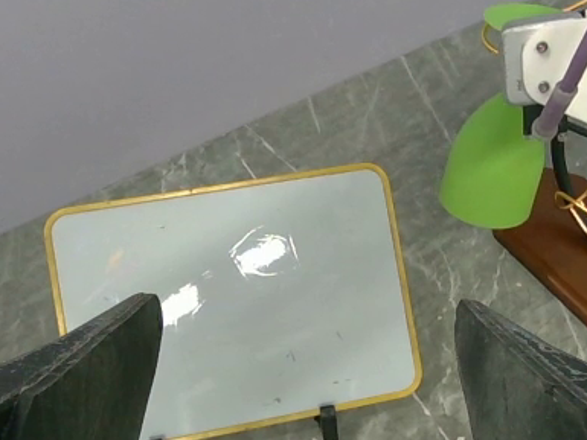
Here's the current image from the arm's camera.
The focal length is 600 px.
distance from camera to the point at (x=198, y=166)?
720 millimeters
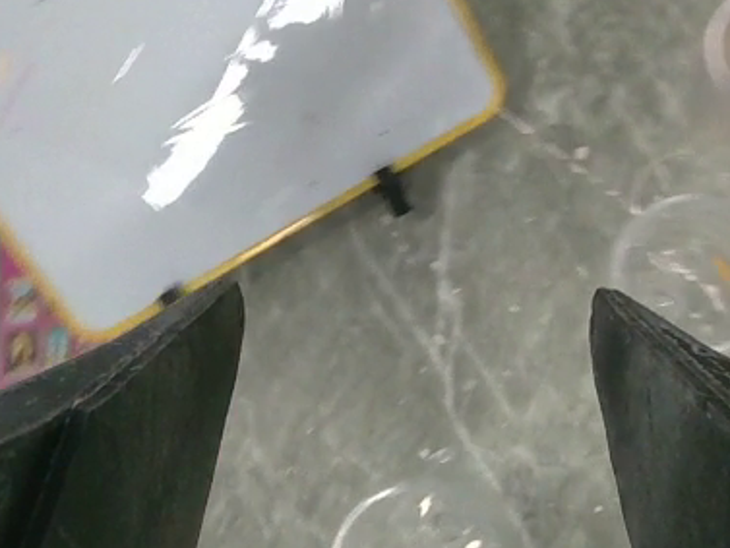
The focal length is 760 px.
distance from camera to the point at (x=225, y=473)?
480 millimeters
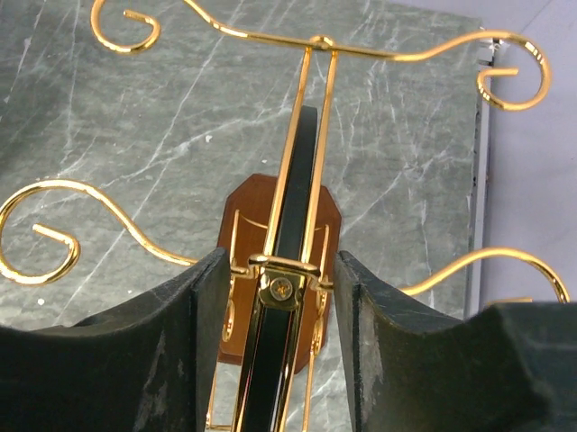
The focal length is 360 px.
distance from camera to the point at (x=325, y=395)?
389 millimeters
